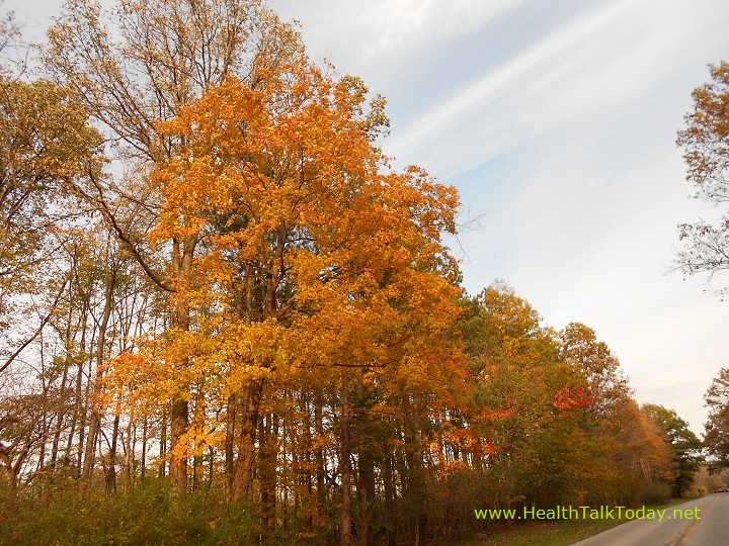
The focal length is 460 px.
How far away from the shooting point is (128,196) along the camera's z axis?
1184cm

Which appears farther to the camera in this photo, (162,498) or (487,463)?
(487,463)

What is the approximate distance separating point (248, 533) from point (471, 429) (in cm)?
1458

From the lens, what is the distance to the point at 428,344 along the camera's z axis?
501 inches

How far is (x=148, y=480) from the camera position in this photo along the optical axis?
7.91 m

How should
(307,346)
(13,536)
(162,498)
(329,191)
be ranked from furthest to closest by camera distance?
(329,191), (307,346), (162,498), (13,536)

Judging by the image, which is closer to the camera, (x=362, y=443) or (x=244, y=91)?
(x=244, y=91)

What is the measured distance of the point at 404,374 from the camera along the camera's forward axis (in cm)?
1226

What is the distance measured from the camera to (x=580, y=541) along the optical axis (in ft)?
56.5

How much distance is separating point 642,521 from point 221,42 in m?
29.9

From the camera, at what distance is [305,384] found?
16.4 meters

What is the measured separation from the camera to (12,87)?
43.6 ft

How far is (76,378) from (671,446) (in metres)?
83.0

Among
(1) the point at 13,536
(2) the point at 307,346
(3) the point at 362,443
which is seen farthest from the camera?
(3) the point at 362,443

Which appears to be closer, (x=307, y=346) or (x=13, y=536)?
(x=13, y=536)

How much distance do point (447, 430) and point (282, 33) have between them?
16.8 m

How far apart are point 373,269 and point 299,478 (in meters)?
9.55

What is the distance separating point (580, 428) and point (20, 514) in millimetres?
32036

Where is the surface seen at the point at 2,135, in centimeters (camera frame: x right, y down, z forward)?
(-1055, -400, 1345)

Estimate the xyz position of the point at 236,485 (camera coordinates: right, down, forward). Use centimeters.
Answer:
(-269, 448, 970)

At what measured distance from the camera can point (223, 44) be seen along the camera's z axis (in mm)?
14398

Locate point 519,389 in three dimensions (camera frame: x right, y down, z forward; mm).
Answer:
(7600, 5719, 22578)

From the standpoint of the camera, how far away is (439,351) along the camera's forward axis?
50.1 ft
